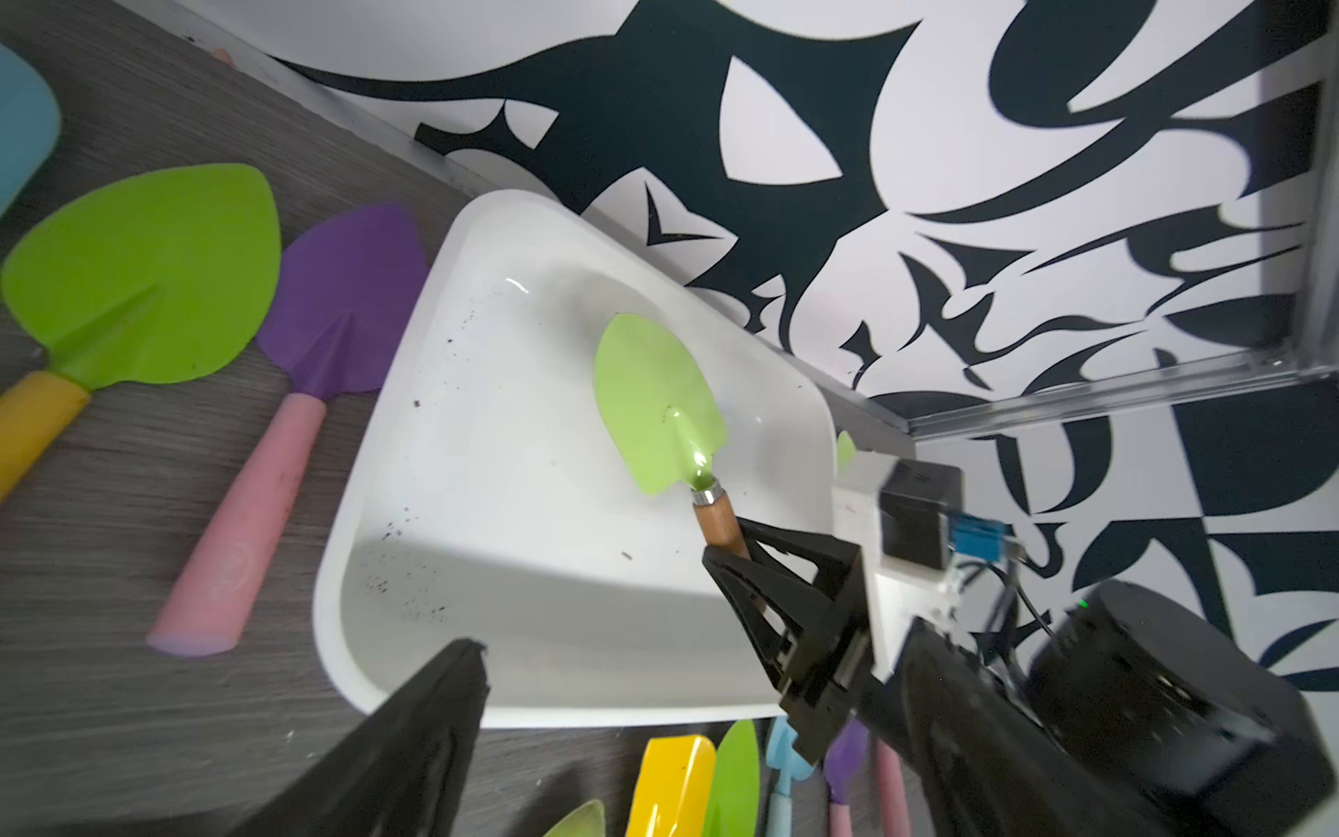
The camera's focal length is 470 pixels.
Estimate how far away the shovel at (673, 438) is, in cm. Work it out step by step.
Actual size ≈ 14.0 cm
Endpoints: (612, 320), (734, 553)
Size in the image = √((734 - 612)² + (553 - 320)²) = 263 px
Distance from the camera = focal length × actual size / size in the image = 470 × 14.0 / 263 = 25.0 cm
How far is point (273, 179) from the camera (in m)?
0.244
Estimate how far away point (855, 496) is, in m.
0.181
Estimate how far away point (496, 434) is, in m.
0.287
